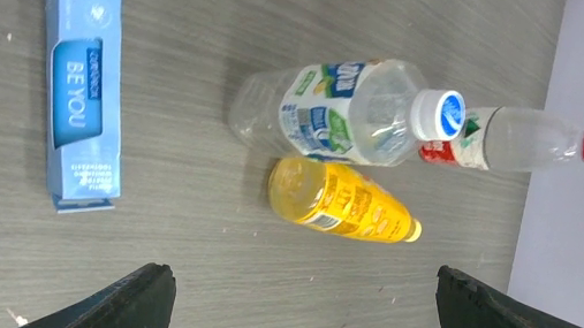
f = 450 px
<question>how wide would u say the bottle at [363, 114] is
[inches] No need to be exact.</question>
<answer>3 inches wide.</answer>
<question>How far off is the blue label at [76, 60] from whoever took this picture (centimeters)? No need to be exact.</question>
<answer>It's roughly 28 centimeters from the lens.</answer>
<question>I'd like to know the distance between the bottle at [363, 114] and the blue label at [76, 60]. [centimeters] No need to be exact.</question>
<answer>Somewhere around 18 centimeters.</answer>
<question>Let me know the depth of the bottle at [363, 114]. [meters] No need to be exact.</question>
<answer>Close to 0.28 meters.</answer>
